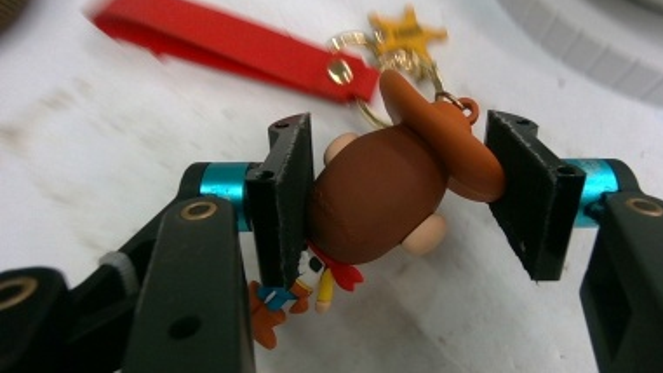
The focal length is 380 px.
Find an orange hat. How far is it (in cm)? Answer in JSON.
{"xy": [437, 121], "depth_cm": 8.2}
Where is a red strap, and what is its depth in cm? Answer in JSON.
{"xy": [147, 18], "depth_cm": 12.9}
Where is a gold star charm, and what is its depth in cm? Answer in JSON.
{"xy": [402, 35], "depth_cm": 14.0}
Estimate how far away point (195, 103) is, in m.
0.131
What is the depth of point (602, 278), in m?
0.072
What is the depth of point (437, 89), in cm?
12.9
